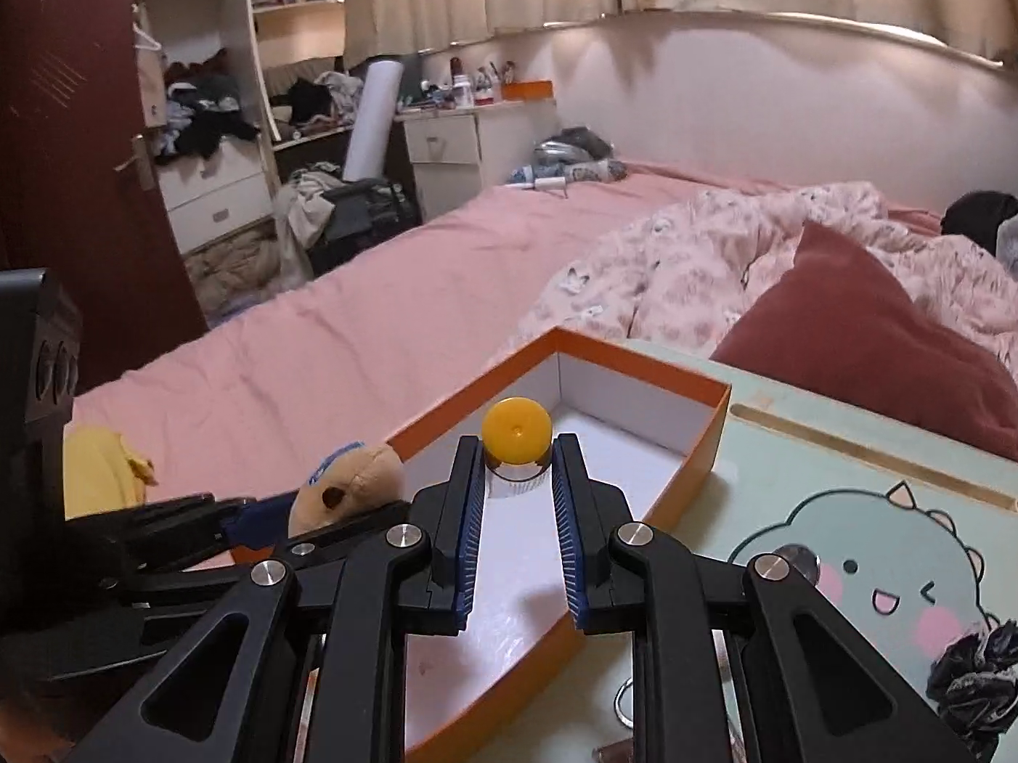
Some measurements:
Query: After rotating this photo by 180 degrees, is the plush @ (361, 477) to the right or left of the yellow cap @ (515, 428)?
Result: right
Query: Interpolating halfway from the yellow cap @ (515, 428) toward the plush, is the new point to the left or right of where you started?
Result: left
